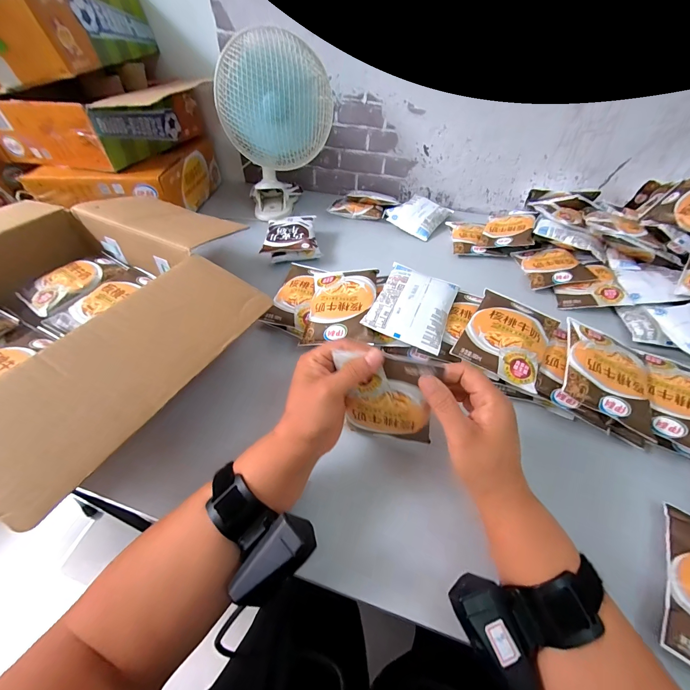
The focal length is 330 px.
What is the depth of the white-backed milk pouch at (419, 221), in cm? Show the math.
Edges: (385, 214), (453, 211)
True size ~ 15.3 cm
Apparent size = sqrt((453 - 385)**2 + (214 - 211)**2) = 68 px
Depth = focal length * true size / apparent size = 330 * 15.3 / 68 = 74.2 cm
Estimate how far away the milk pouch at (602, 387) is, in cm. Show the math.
Edges: (567, 319), (652, 441)
True size ~ 17.3 cm
Apparent size = sqrt((652 - 567)**2 + (441 - 319)**2) = 149 px
Depth = focal length * true size / apparent size = 330 * 17.3 / 149 = 38.3 cm
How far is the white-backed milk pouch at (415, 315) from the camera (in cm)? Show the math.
Edges: (362, 318), (440, 349)
True size ~ 11.1 cm
Apparent size = sqrt((440 - 362)**2 + (349 - 318)**2) = 84 px
Depth = focal length * true size / apparent size = 330 * 11.1 / 84 = 43.6 cm
